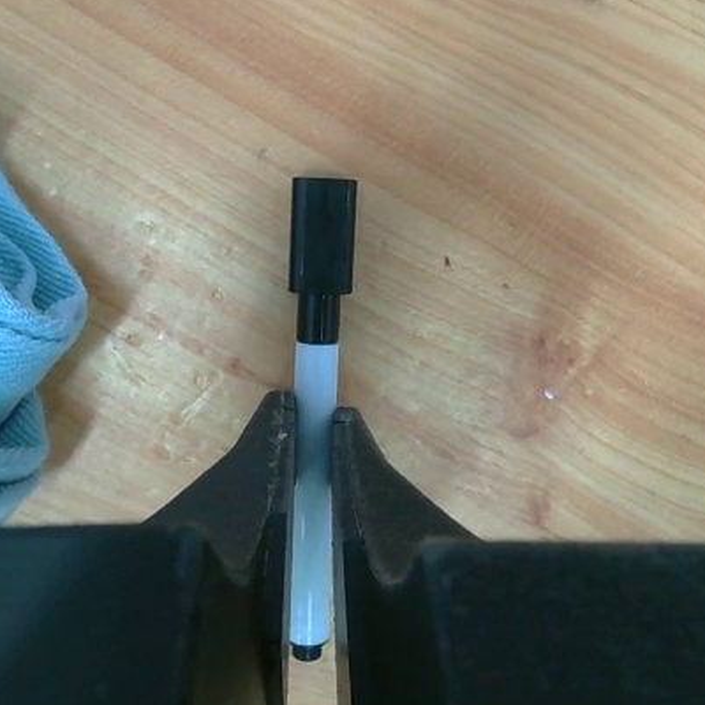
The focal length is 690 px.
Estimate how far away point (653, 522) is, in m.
0.160
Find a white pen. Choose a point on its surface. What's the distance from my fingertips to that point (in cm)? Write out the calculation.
Where the fingertips would meet: at (315, 420), depth ~ 14.9 cm
White pen: at (321, 238), depth ~ 13.3 cm
Ahead = object depth - fingertip depth = 13.3 - 14.9 = -1.6 cm
Right of the fingertips ~ 0.1 cm
Down from the fingertips ~ -3.7 cm
Straight-line distance = sqrt(ahead**2 + right**2 + down**2) = sqrt((-1.6)**2 + 0.1**2 + (-3.7)**2) = 4.0 cm
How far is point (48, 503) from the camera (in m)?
0.152
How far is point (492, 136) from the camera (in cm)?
14.7
